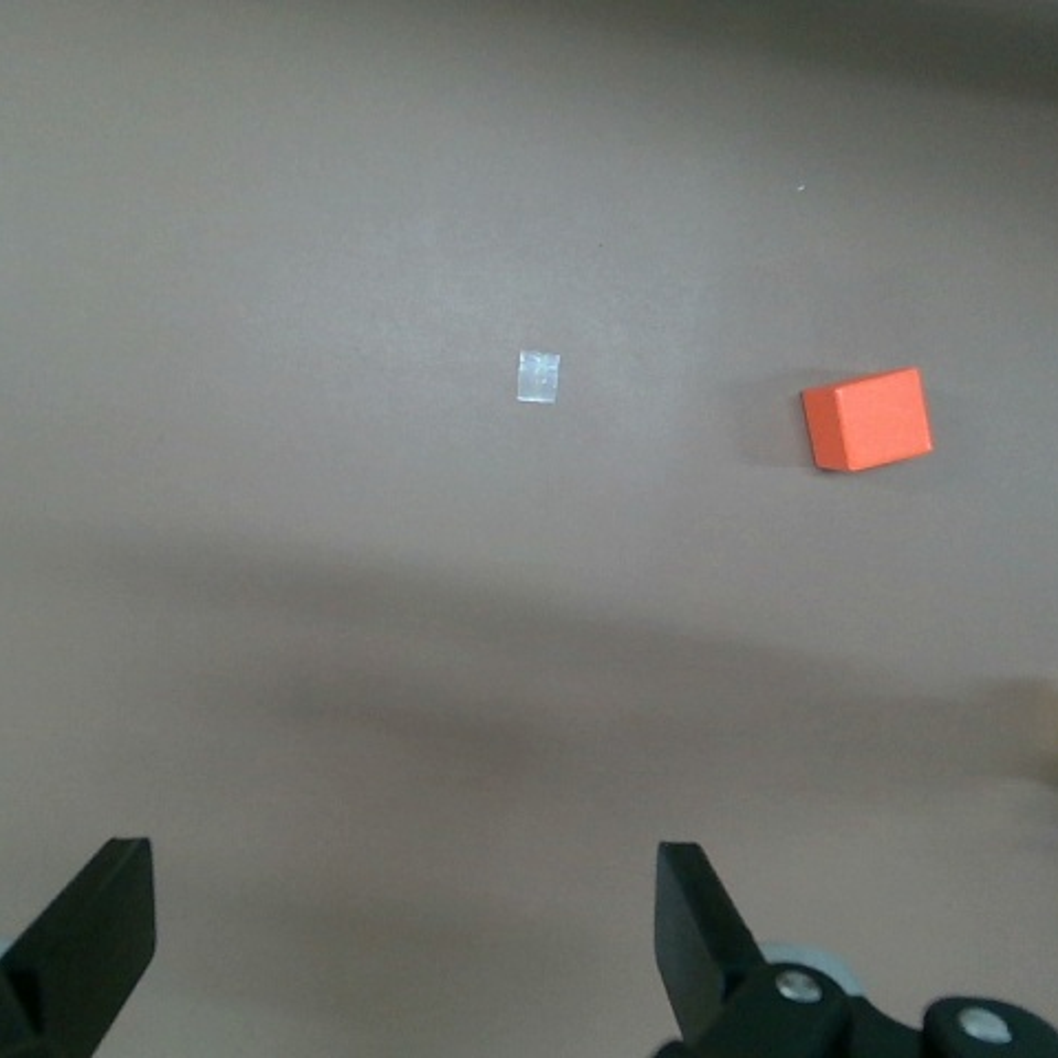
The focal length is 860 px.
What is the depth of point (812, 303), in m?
0.521
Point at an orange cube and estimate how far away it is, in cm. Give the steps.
Pixel: (867, 419)
Opposite edges: (859, 377), (877, 466)
Size in the image = √((877 − 859)² + (466 − 377)²) = 91 px
Real size ≈ 5.2 cm
Depth = focal length × real size ÷ size in the image = 860 × 5.2 ÷ 91 = 49.1 cm
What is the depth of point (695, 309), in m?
0.521
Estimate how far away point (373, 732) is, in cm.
55.6
